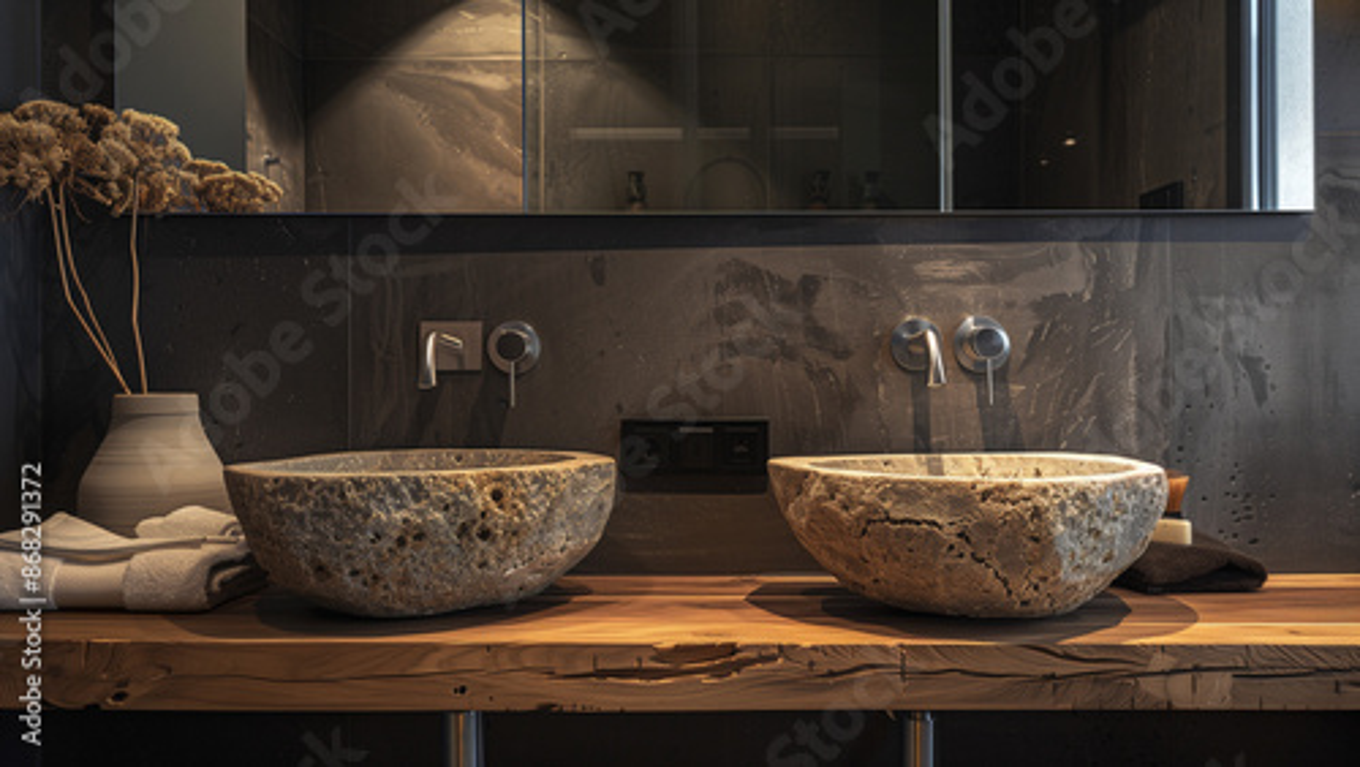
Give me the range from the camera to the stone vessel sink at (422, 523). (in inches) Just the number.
50.0
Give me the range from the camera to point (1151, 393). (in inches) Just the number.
66.5
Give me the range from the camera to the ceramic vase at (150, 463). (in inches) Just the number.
61.7
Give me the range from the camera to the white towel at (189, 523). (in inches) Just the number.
58.5
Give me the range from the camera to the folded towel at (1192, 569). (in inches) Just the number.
57.9
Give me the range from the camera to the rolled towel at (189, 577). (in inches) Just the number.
53.4
